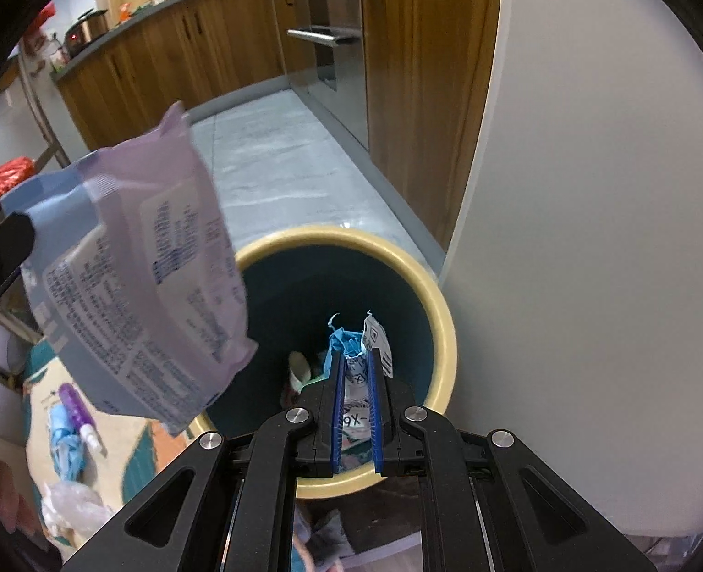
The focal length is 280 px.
### Estimate the true distance between pixel (244, 393) and pixel (498, 103). (Unit: cm)
about 37.4 cm

### What distance separates pixel (491, 210) from the camera? (Unit: cm)
about 16.7 cm

### Can you estimate how far pixel (390, 234) is from pixel (535, 89)? (Unit: cm)
about 54.5 cm

